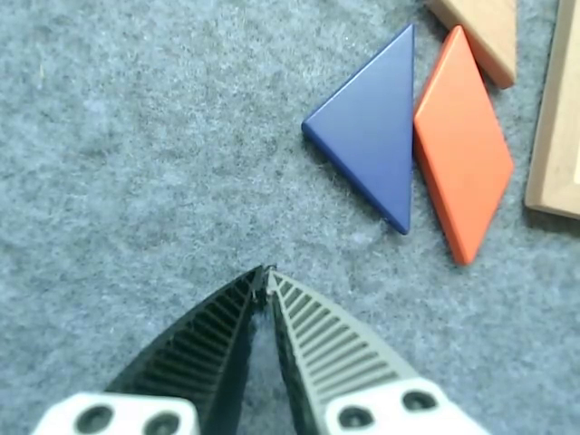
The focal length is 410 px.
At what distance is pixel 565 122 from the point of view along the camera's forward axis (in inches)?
5.06

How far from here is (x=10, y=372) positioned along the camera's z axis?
0.127 m

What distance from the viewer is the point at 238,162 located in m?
0.132

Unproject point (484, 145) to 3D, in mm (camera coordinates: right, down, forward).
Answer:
(60, -22, 127)

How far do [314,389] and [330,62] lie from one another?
0.328 feet

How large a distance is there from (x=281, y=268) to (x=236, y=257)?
0.015m

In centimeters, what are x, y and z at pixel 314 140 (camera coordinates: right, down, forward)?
(0.8, -2.3, 12.5)

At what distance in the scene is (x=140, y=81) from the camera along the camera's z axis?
131 millimetres

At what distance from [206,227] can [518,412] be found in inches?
4.64

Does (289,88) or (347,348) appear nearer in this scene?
(347,348)

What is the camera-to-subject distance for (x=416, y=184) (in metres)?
0.134

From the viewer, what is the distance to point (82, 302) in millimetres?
129

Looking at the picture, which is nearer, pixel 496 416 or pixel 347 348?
pixel 347 348

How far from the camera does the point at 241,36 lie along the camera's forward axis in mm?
133

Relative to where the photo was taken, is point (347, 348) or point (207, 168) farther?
point (207, 168)

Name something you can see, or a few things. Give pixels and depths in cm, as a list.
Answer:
- blue triangle [372,149]: 12.5 cm

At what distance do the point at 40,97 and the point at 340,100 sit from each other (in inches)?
3.72

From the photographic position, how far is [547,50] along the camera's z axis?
0.138m
